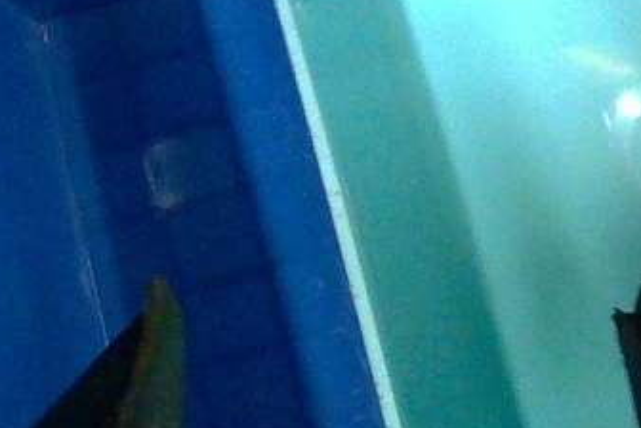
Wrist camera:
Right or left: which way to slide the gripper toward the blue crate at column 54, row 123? Left.
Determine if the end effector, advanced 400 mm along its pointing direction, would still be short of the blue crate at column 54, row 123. No.
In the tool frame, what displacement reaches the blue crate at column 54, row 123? Left by 119 mm, down by 76 mm and forward by 195 mm.
